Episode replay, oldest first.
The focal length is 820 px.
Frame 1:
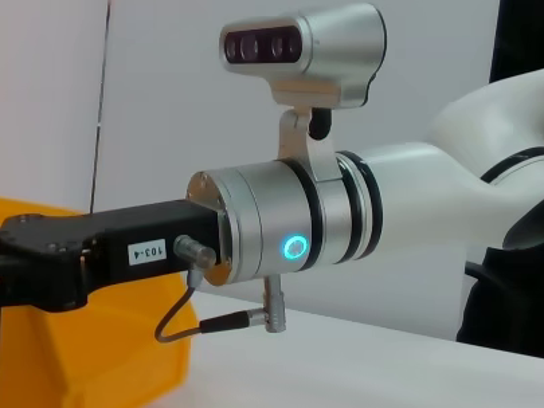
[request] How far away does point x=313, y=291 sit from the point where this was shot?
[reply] Close to 858 mm.
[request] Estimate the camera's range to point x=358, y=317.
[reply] 851 mm, roughly.
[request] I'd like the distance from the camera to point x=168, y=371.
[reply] The depth is 495 mm.
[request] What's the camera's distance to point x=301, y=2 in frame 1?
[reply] It's 838 mm away.
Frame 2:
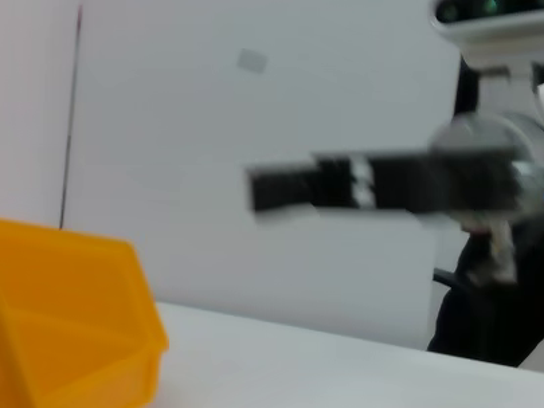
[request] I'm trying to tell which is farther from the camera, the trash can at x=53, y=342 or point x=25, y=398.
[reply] The trash can at x=53, y=342 lies farther out.
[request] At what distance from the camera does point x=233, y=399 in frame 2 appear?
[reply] It's 616 mm away.
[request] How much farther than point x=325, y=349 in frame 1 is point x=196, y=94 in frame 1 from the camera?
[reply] It's 148 mm farther away.
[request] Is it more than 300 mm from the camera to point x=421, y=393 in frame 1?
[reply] Yes
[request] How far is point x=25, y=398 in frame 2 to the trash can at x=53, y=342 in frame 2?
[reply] Just about 134 mm.
